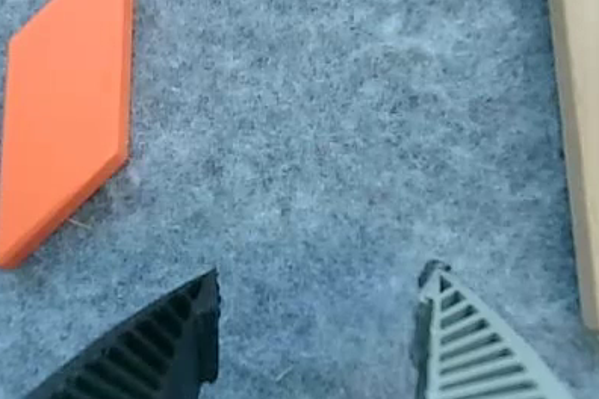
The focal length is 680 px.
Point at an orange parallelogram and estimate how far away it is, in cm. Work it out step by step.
Location: (68, 65)
Opposite edges: (5, 99), (129, 106)
Size in pixels = √((129 − 5)² + (106 − 99)²) = 124 px
Real size ≈ 2.6 cm
Distance from the camera = focal length × real size / size in pixels = 680 × 2.6 / 124 = 14.3 cm
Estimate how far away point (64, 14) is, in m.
0.14
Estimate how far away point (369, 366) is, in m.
0.13
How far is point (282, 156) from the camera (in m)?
0.14
